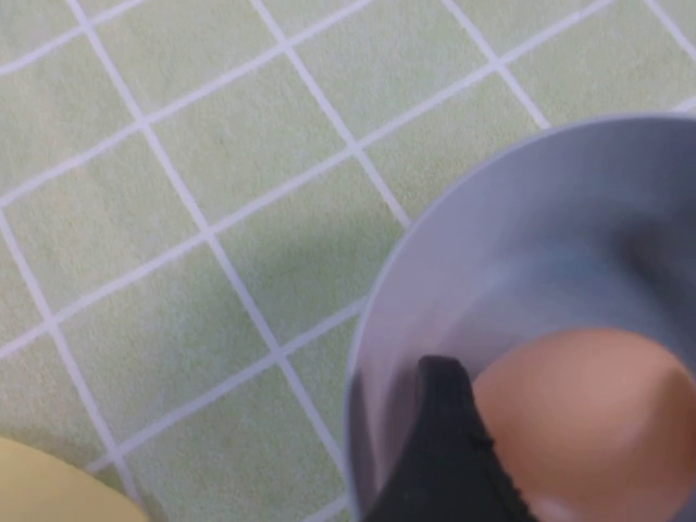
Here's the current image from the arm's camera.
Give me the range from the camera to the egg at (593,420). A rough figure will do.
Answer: Close to 0.12m.
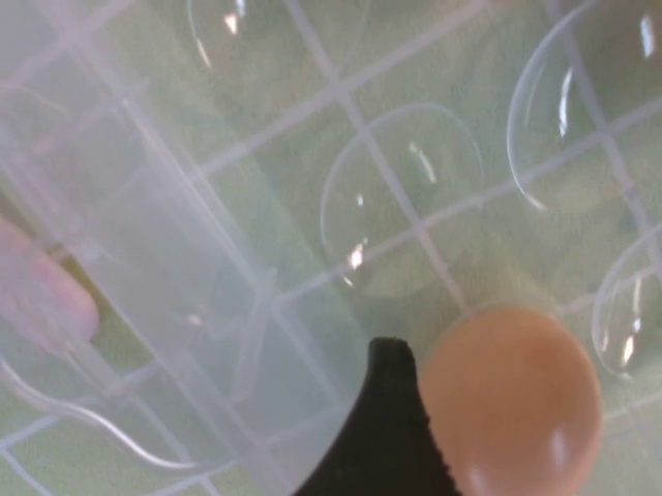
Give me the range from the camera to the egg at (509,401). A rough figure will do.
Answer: Close to 0.14m.
